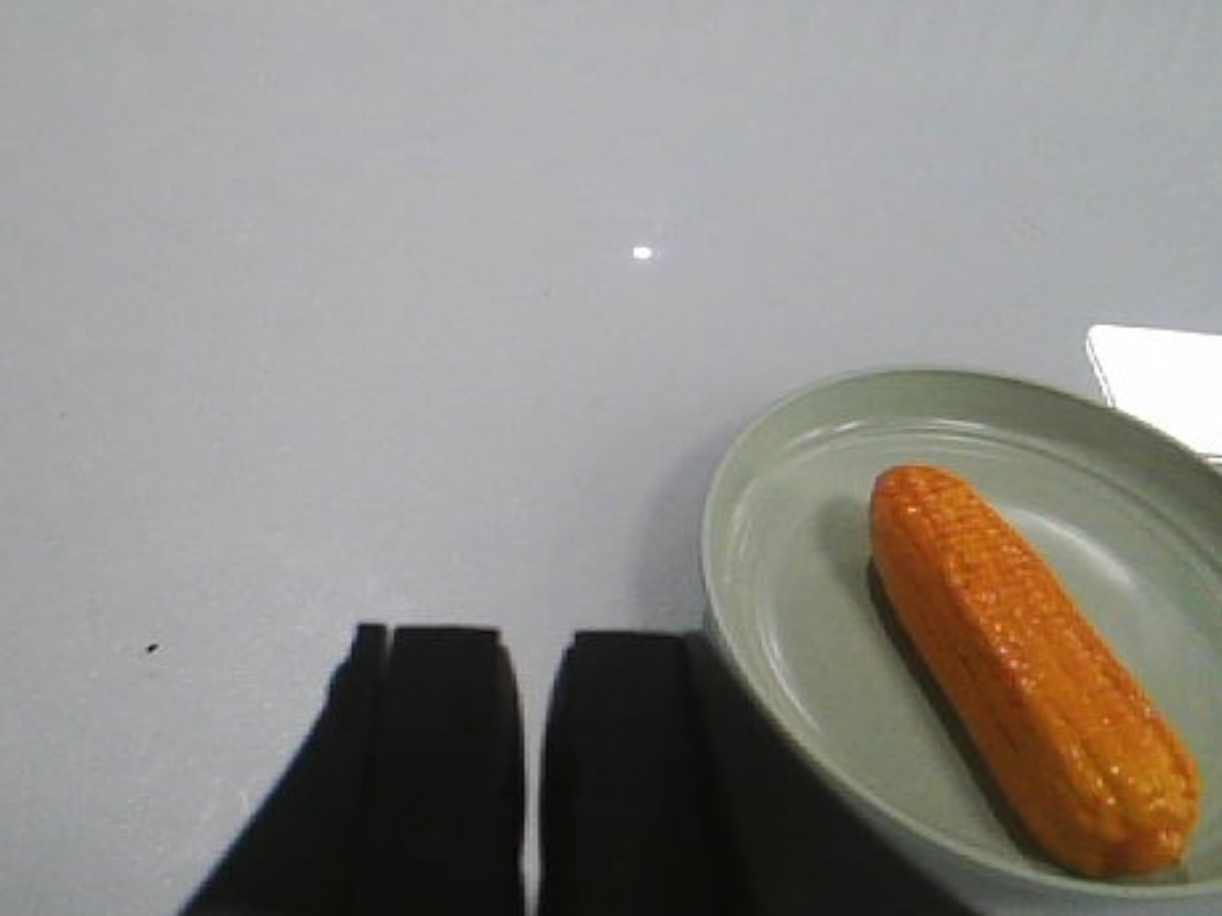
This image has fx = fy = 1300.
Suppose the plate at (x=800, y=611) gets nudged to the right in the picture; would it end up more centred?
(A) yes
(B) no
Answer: (B)
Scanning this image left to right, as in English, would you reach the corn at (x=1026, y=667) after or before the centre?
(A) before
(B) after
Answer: (B)
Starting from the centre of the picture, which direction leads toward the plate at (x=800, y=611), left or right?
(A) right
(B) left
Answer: (A)
